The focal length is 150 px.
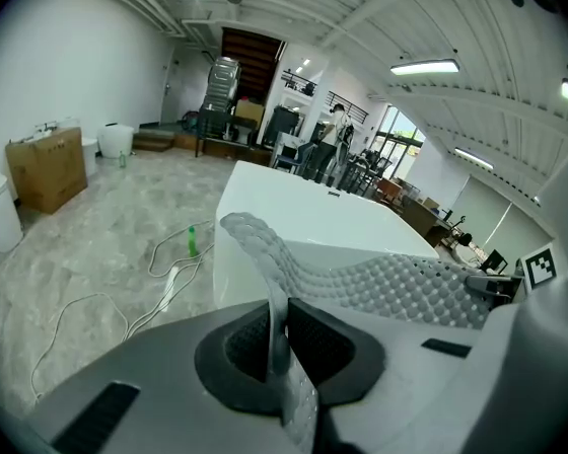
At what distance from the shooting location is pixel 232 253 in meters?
0.45

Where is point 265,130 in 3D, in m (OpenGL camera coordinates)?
(-0.405, 2.089, -2.939)

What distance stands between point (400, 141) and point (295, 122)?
4.45m

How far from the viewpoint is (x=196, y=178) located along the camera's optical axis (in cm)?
173.6

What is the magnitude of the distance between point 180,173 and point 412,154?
668.3 centimetres

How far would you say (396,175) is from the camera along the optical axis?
4.88 meters

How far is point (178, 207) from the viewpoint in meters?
1.21

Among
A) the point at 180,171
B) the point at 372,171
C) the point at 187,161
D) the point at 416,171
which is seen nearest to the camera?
the point at 180,171

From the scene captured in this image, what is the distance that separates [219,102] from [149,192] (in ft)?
7.83

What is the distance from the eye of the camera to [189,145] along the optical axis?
257.3cm

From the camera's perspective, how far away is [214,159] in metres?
2.55

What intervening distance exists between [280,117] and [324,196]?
273.5 centimetres

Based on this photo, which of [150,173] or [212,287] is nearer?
[212,287]

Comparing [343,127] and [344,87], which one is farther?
[344,87]

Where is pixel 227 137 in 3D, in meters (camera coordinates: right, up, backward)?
(-1.072, 1.707, -2.551)

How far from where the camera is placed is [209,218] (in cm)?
124.1

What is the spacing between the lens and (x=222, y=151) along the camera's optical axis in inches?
107.11

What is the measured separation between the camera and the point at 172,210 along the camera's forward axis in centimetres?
115.1

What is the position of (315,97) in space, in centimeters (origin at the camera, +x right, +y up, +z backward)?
(63.9, 257.7, -245.2)

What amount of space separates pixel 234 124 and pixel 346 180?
114.16 inches

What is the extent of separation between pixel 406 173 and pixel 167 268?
6655 mm

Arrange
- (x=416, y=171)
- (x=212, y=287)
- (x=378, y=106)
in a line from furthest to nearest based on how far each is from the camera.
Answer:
(x=378, y=106) → (x=416, y=171) → (x=212, y=287)

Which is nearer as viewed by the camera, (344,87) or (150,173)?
(150,173)
